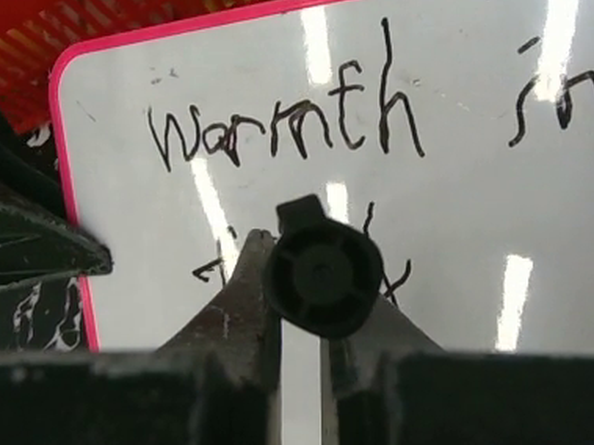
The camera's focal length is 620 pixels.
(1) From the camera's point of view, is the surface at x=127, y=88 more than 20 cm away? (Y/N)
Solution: Y.
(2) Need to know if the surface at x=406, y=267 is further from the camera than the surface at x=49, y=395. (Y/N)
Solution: Y.
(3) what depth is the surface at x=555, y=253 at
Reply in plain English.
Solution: The camera is 21.3 cm from the surface at x=555, y=253.
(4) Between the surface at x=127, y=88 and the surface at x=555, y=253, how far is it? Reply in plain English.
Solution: Around 19.7 cm.
